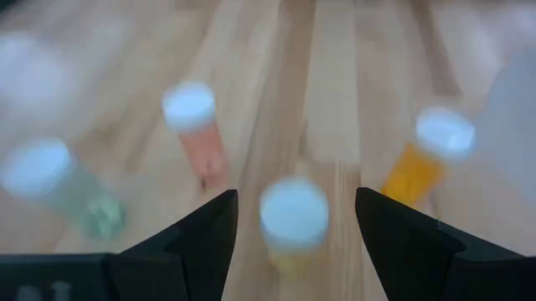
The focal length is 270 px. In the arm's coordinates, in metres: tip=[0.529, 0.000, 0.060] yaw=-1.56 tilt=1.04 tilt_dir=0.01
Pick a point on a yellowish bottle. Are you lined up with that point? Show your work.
Yellowish bottle: pixel (292, 219)
Going straight down, the gripper lands at: (295, 200)
Error right in the picture: about -0.002 m
Error up in the picture: about -0.010 m
Picture right, in the arm's axes = (cos(yaw), sin(yaw)) = (cos(-1.56), sin(-1.56)) = (0.011, -1.000)
Picture up, in the arm's axes = (-sin(yaw), cos(yaw)) = (1.000, 0.011)
Move = error right * picture right + error up * picture up = -0.002 * (0.011, -1.000) + (-0.010) * (1.000, 0.011) = (-0.010, 0.002) m
Goal = tip + move = (0.529, 0.000) + (-0.010, 0.002) = (0.519, 0.002) m
Length of the move = sqrt((-0.010)^2 + 0.002^2) = 0.010 m
Lined up (within 0.02 m)? 0.010 < 0.02, so yes
